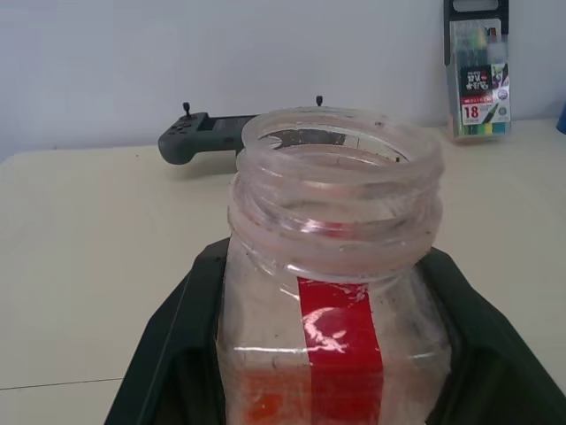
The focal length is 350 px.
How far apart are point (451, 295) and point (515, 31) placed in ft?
1.93

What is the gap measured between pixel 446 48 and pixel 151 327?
53.2 cm

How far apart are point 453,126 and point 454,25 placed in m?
0.13

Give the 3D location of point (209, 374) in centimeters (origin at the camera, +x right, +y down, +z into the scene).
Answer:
(-1.3, 2.9, 6.1)

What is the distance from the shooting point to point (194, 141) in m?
0.40

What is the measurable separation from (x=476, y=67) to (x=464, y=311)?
49.5 centimetres

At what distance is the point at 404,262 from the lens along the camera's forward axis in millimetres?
69

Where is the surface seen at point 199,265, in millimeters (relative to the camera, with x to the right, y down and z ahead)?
(-18, 11, 75)

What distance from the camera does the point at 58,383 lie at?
200mm

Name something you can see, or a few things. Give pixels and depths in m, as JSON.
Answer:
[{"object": "bottle", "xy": [334, 292], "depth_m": 0.066}]

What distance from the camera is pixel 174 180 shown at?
423mm

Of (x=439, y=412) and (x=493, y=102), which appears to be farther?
(x=493, y=102)

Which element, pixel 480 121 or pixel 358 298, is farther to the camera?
pixel 480 121

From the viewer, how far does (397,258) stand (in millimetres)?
68

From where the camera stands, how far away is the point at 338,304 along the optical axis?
0.07 m

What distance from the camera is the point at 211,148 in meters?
0.40

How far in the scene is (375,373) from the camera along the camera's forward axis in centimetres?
6.0
